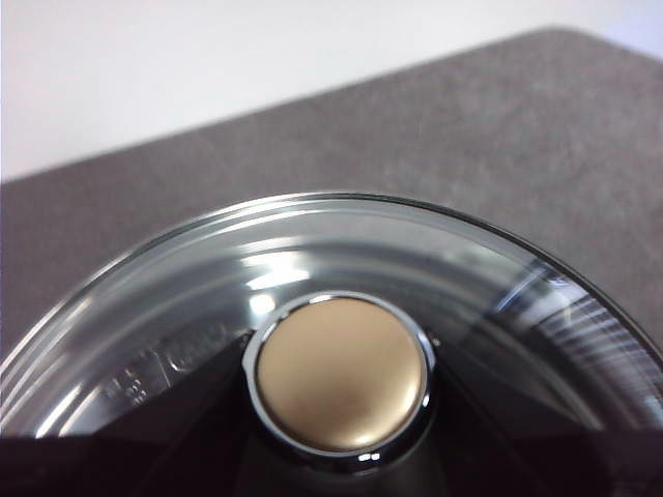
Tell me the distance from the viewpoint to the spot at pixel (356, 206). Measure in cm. 19.6
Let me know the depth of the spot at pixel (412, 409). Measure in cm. 9.3
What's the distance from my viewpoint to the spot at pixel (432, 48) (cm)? 71.2
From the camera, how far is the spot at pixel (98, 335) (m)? 0.165
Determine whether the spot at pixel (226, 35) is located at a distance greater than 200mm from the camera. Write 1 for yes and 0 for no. 1
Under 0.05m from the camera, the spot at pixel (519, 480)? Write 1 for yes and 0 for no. 0
